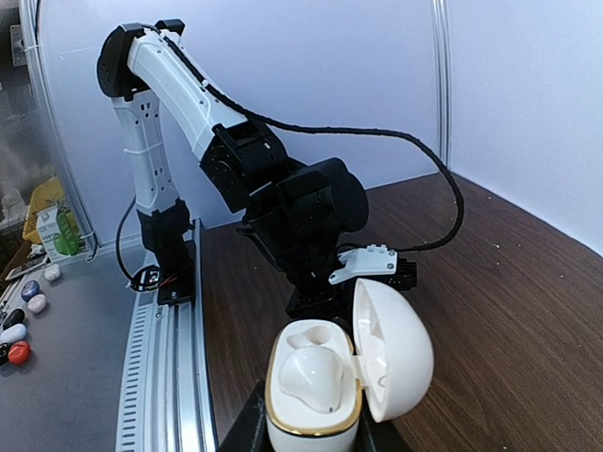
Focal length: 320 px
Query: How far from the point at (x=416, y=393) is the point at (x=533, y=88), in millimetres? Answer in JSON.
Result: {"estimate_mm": 734}
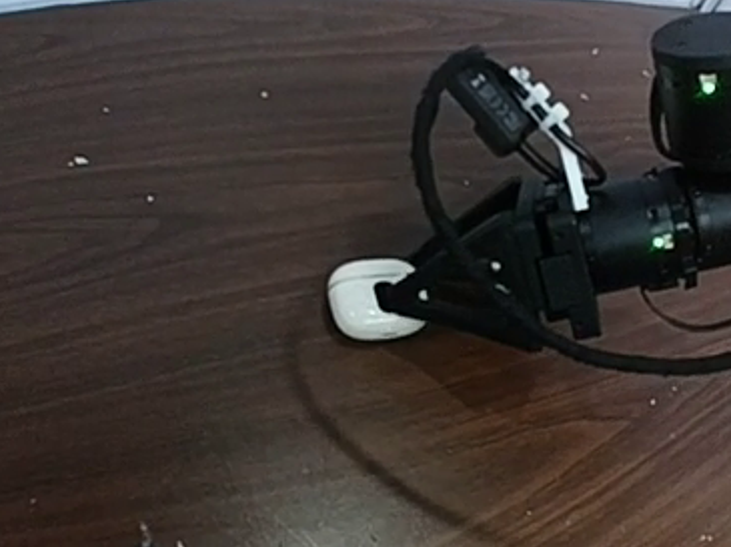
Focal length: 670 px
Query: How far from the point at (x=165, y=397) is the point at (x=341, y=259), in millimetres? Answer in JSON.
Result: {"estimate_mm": 132}
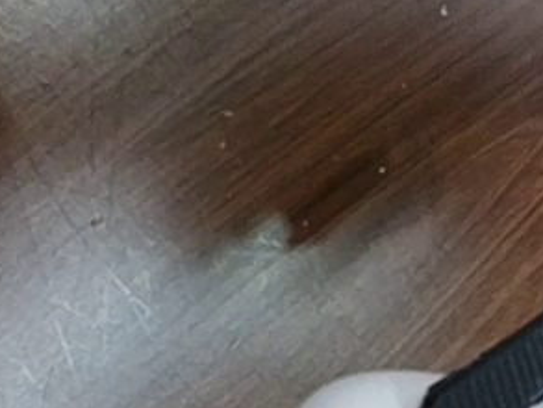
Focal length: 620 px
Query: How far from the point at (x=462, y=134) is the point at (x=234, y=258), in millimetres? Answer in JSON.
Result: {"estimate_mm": 97}
